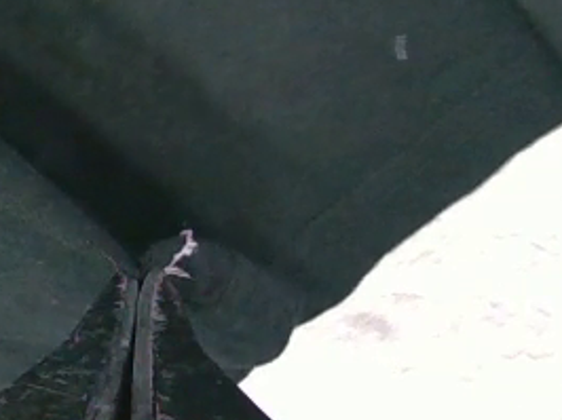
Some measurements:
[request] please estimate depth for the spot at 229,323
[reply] The spot at 229,323 sits about 17.8 cm away.
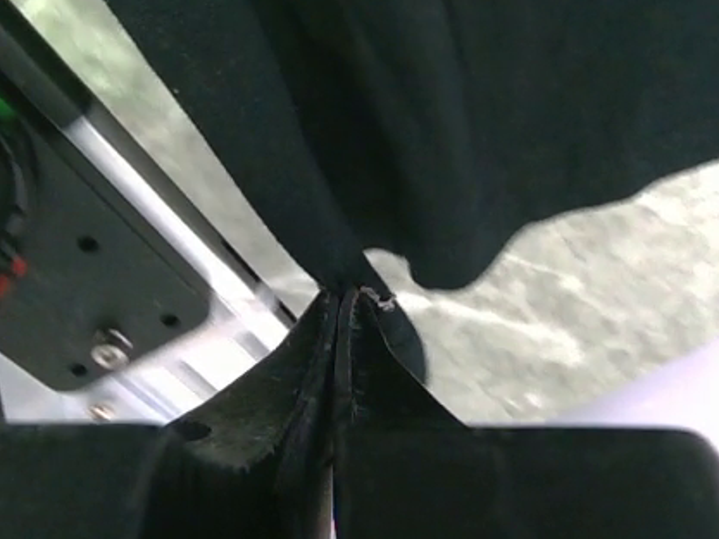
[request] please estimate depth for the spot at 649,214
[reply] The spot at 649,214 sits about 25.1 cm away.
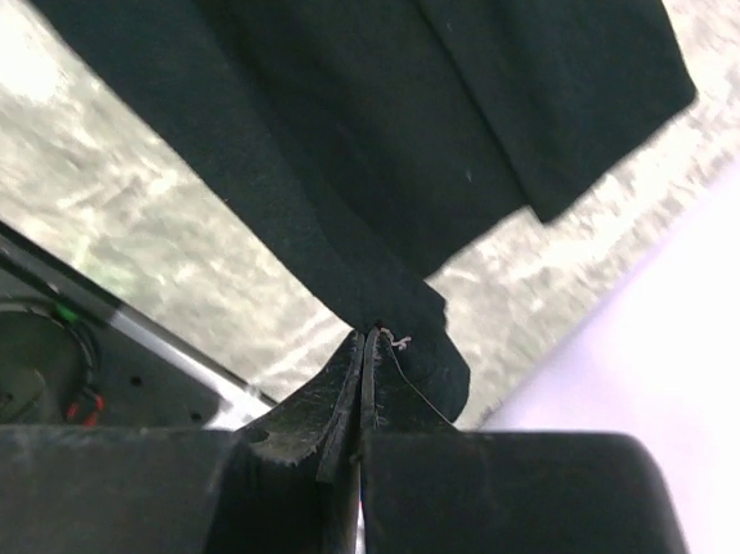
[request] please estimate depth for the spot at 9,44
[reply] The spot at 9,44 sits about 22.8 cm away.
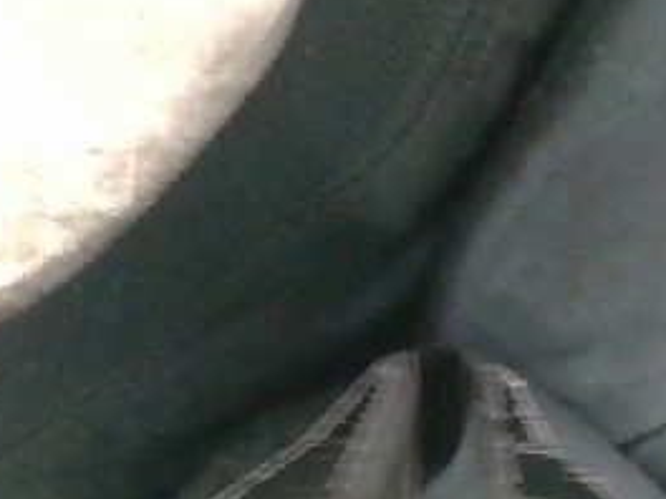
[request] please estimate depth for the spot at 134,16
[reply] The spot at 134,16 sits about 13.1 cm away.
